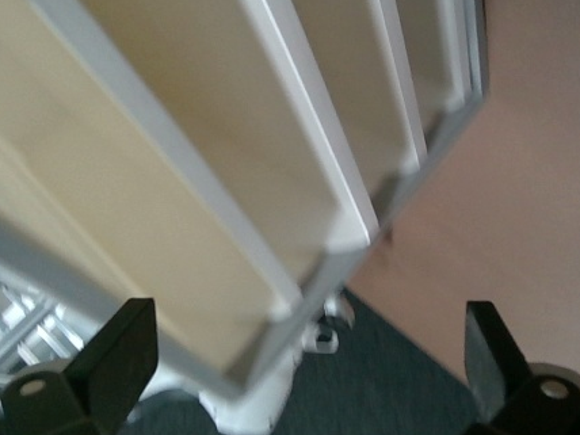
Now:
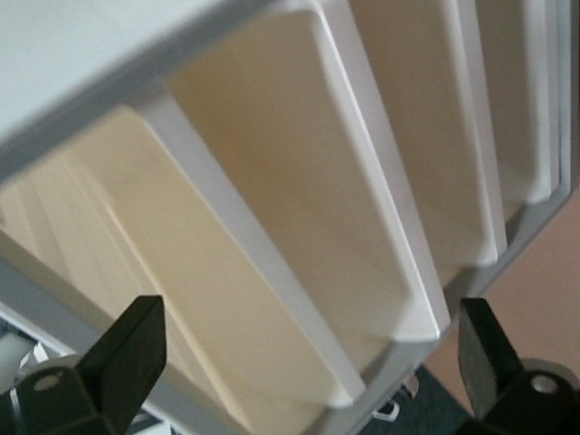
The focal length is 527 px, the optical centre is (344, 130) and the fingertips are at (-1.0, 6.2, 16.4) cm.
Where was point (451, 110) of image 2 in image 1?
[360, 11]
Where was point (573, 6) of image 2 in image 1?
out of view
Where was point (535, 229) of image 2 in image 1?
[453, 135]
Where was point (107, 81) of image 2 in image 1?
out of view
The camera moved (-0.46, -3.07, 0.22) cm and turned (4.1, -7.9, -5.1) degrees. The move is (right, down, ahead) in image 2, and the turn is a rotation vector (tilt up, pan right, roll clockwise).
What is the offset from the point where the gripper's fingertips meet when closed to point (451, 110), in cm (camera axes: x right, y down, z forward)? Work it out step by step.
In image 1: (360, 11)
Lens distortion: small
Corrected for the turn = (360, 11) rotated by (-4.1, 7.9, 5.1) degrees = (442, 54)
Parallax in y = 54 - 110 = -56 px
Pixels from centre = 54 - 130 = -76 px
Depth = (focal length × move down - pixels from centre × move ahead) / parallax = (527 × (-3.07) - (-76) × 0.22) / (-56) = (-1617.89 - (-16.72)) / (-56) = -1601.17 / (-56) = 28.6 cm
Right of the camera = (x - centre x) × depth / focal length = (451 - 344) × 28.6 / 527 = 5.8 cm
Down from the camera = (y - centre y) × depth / focal length = (110 - 130) × 28.6 / 527 = -1.1 cm
Offset = (right, down, depth) - fingertips = (5.8, -1.1, 28.6) - (-1.0, 6.2, 16.4) = (6.8, -7.3, 12.2) cm
Between the fingers? no
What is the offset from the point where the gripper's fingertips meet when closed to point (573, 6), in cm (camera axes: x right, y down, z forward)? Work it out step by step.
In image 1: out of view, so can't triangulate
Depth ≈ 28.7 cm
Right of the camera = (x - centre x) × depth / focal length = (573 - 344) × 28.7 / 527 = 12.5 cm
Down from the camera = (y - centre y) × depth / focal length = (6 - 130) × 28.7 / 527 = -6.8 cm
Offset = (right, down, depth) - fingertips = (12.5, -6.8, 28.7) - (-1.0, 6.2, 16.4) = (13.5, -13.0, 12.3) cm
Between the fingers? no
